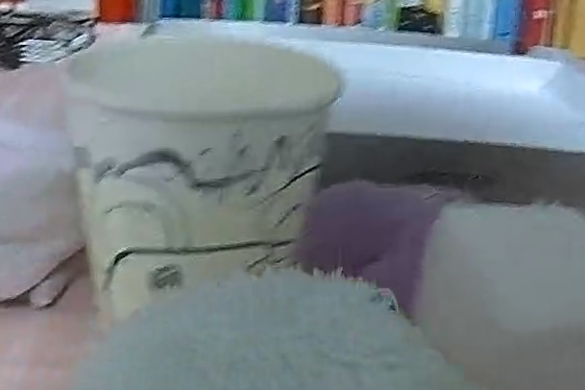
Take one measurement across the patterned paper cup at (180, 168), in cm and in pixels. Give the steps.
Physical size ≈ 6.5 cm
Edges: (76, 183), (324, 149)
Apparent size = sqrt((324 - 76)^2 + (183 - 149)^2) = 250 px
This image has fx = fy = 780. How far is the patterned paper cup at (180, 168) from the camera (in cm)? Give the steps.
Distance = focal length * physical size / apparent size = 780 * 6.5 / 250 = 20.3 cm
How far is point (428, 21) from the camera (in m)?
0.697
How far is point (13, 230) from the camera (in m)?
0.215
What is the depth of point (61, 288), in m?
0.263
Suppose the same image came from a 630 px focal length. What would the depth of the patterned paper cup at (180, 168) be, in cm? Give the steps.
Distance = focal length * physical size / apparent size = 630 * 6.5 / 250 = 16.4 cm
